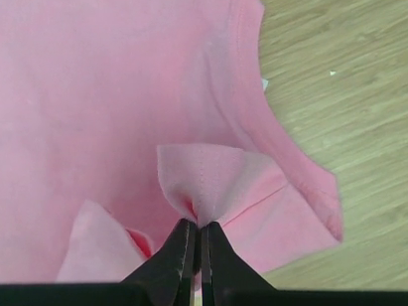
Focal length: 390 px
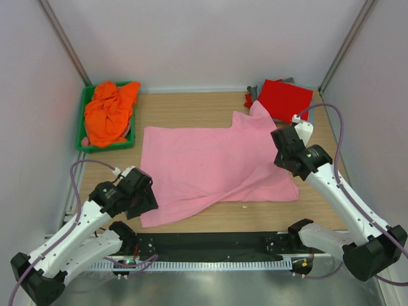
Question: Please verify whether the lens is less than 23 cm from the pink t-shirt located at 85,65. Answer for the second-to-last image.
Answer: No.

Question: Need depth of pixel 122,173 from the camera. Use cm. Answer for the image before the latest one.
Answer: Somewhere near 32.0 cm.

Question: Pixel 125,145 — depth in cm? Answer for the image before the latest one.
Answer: Pixel 125,145 sits about 31.9 cm away.

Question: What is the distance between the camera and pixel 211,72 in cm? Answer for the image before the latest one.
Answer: Its depth is about 31.4 cm.

